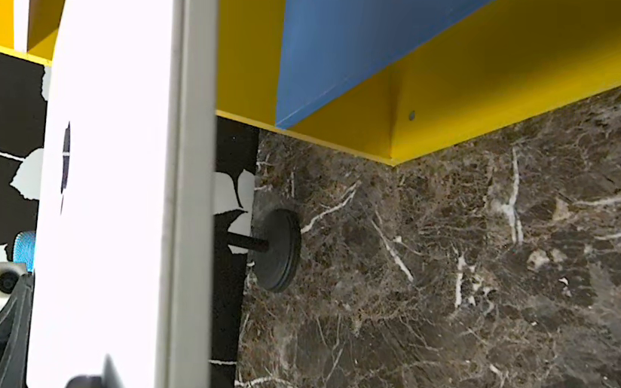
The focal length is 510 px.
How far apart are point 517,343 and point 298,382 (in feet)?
0.974

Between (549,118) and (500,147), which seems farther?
(500,147)

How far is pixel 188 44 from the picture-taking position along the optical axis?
0.072 m

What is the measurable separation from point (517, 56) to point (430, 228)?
0.518ft

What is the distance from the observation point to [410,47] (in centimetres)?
36.8

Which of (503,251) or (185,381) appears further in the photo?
(503,251)

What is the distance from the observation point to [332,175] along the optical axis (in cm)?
69.0

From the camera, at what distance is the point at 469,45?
1.700 ft

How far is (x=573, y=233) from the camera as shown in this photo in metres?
0.426

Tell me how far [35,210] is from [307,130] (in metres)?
0.465

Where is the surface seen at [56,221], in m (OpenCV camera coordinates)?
(-0.112, 0.014, 0.211)

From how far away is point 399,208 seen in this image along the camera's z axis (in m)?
0.575

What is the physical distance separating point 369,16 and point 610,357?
0.805 feet

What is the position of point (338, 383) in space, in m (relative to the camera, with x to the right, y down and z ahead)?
(0.019, 0.180, 0.608)

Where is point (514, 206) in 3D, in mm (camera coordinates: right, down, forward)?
(145, 3, 468)

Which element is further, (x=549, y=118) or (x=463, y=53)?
(x=463, y=53)

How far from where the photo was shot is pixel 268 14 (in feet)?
1.761

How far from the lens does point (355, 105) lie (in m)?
0.560

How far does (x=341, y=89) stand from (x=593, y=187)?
17.0 cm

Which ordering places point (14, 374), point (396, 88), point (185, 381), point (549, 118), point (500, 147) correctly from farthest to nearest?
1. point (396, 88)
2. point (500, 147)
3. point (549, 118)
4. point (14, 374)
5. point (185, 381)

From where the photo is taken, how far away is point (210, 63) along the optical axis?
0.074m

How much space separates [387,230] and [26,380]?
1.271 feet

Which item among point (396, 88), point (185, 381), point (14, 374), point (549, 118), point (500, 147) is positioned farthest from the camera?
point (396, 88)
